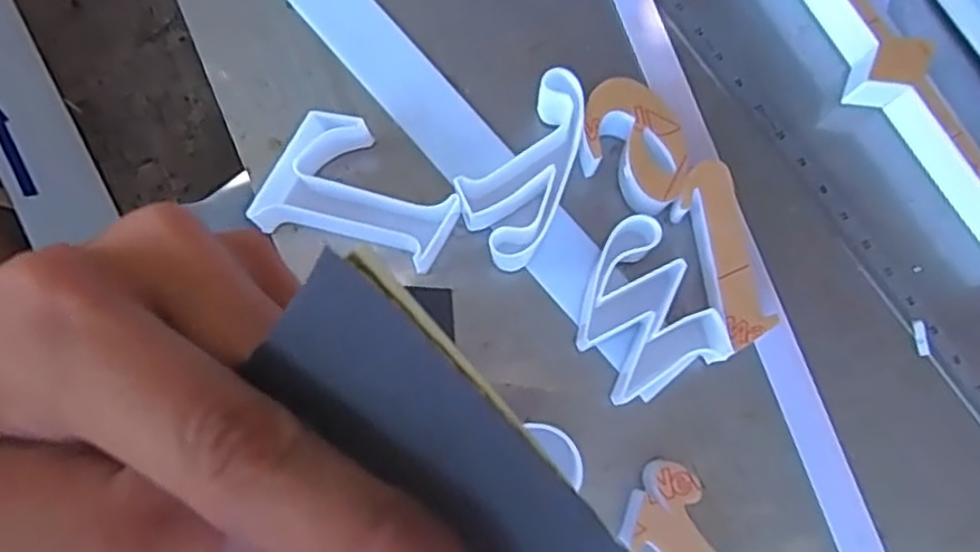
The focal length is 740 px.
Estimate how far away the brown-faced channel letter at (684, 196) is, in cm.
52.5
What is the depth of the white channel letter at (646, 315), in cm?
50.9
